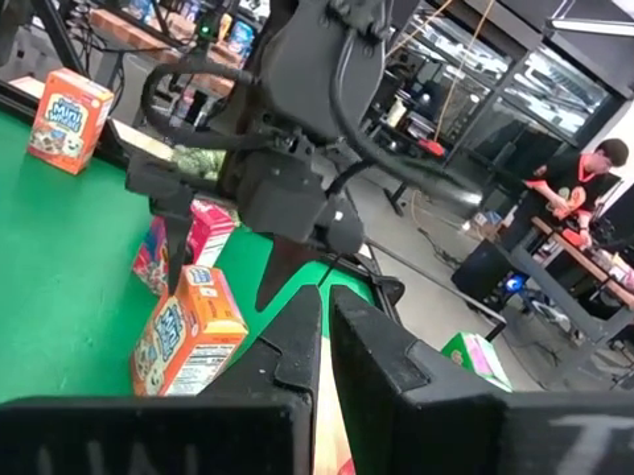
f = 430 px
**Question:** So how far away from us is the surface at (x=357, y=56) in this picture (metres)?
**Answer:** 0.224 metres.

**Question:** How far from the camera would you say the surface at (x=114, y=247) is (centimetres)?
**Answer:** 50.7 centimetres.

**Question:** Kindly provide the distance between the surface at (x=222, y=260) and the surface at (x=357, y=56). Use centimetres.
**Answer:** 44.3 centimetres.

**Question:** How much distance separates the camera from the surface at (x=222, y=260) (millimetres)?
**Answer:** 618 millimetres.

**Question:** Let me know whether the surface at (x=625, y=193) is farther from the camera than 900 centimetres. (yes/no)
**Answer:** No.

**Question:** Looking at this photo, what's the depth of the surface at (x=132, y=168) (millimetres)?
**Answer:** 267 millimetres.

